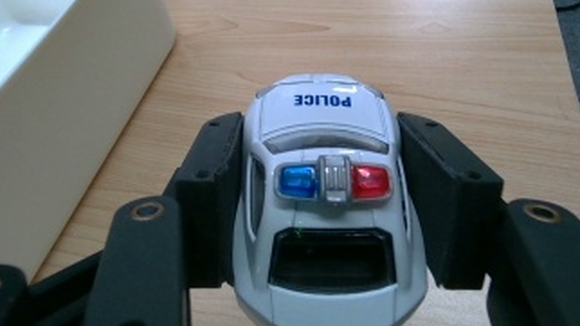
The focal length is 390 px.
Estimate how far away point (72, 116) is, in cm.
20.7
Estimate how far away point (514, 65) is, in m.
0.243
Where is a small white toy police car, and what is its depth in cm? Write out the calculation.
Location: (330, 263)
Endpoints: (239, 206), (410, 203)
Span in the image = √((410 - 239)² + (206 - 203)²) = 171 px
Real span ≈ 3.6 cm
Distance from the camera = focal length · real span / span in the image = 390 · 3.6 / 171 = 8.2 cm
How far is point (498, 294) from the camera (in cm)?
7.0
